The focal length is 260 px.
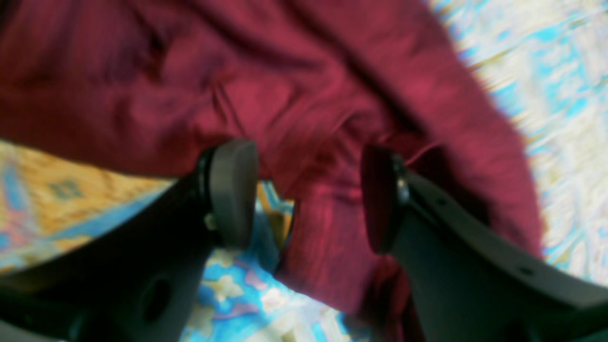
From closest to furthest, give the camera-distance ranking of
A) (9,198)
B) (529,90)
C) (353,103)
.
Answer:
1. (9,198)
2. (353,103)
3. (529,90)

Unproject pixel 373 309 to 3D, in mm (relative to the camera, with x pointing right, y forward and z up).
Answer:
(42, 156, -83)

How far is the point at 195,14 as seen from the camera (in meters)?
0.14

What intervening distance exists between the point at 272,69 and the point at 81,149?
0.10 meters

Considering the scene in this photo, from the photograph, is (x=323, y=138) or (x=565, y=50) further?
(x=565, y=50)

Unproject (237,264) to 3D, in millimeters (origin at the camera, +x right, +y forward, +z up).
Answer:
(-35, 138, -49)

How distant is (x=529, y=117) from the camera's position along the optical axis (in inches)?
8.50

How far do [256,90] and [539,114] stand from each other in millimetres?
241

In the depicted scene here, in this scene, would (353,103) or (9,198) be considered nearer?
(9,198)

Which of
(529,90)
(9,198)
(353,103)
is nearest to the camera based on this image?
(9,198)

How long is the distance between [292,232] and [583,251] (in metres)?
0.27

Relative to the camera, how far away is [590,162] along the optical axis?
0.784 feet

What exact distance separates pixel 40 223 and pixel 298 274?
123mm

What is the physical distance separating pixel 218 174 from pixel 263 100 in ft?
0.26

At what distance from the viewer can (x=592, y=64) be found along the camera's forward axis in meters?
0.26

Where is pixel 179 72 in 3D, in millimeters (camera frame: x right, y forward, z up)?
(-64, 133, 51)

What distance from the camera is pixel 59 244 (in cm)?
11.5

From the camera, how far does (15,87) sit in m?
0.11

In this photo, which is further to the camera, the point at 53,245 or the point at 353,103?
the point at 353,103

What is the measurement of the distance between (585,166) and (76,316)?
355 millimetres

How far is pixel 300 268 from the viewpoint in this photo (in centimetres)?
14.4

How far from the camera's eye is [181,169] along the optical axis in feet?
0.44

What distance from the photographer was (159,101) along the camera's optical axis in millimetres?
130
